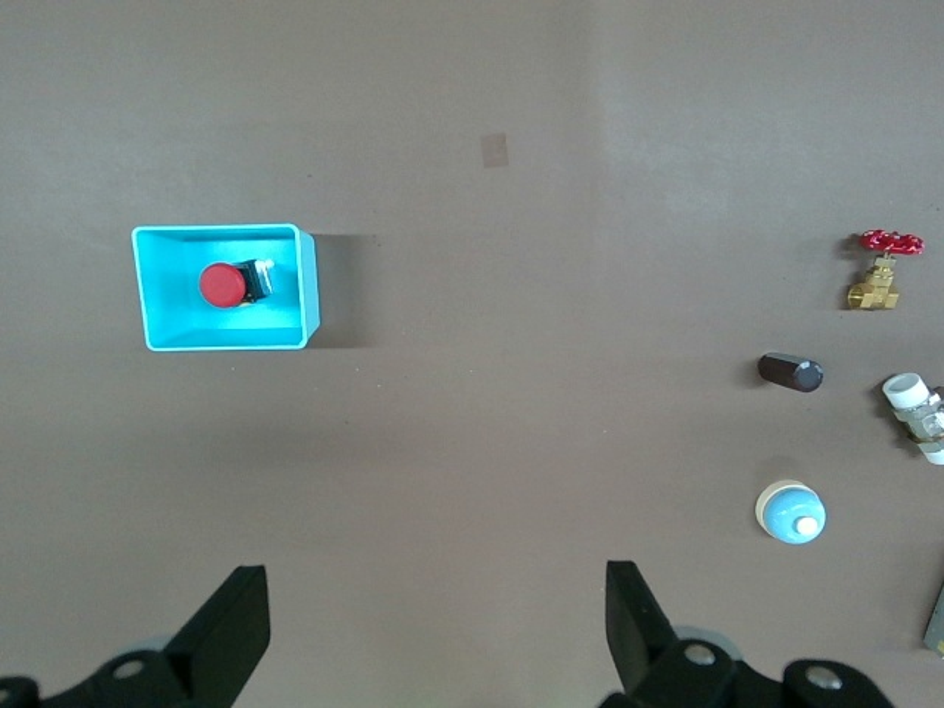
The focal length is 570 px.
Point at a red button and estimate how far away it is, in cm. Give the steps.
Position in the image: (221, 280)
Endpoints: (199, 285), (245, 285)
Span in pixels = 245 − 199 = 46 px
Actual span ≈ 3.9 cm
Distance from the camera = focal length × actual span / span in pixels = 570 × 3.9 / 46 = 48.3 cm
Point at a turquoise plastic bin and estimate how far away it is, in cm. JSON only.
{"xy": [171, 254], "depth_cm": 53.0}
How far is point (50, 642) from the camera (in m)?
0.644
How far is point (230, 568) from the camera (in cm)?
62.5
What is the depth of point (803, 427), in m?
0.588
